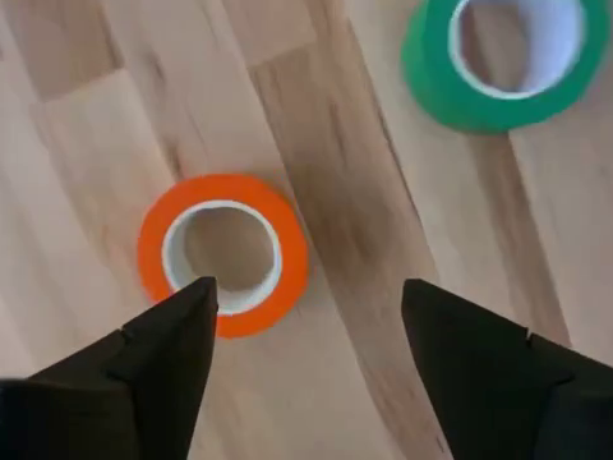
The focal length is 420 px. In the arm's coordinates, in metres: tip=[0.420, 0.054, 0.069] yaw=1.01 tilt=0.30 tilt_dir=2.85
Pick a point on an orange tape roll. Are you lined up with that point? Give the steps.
Orange tape roll: pixel (222, 253)
Where the gripper would land: (313, 269)
Gap right in the image ~ -0.038 m
Gap up in the image ~ 0.006 m
Image right, in the arm's axes = (cos(yaw), sin(yaw)) = (cos(1.01), sin(1.01)) = (0.532, 0.847)
Image up, in the arm's axes = (-sin(yaw), cos(yaw)) = (-0.847, 0.532)
Move = gap right * image right + gap up * image up = -0.038 * (0.532, 0.847) + 0.006 * (-0.847, 0.532) = (-0.025, -0.029) m
New position = tip + move = (0.420, 0.054) + (-0.025, -0.029) = (0.395, 0.025) m
Distance to move = sqrt((-0.025)**2 + (-0.029)**2) = 0.038 m
Lined up (within 0.02 m)? 0.038 >= 0.02, so no
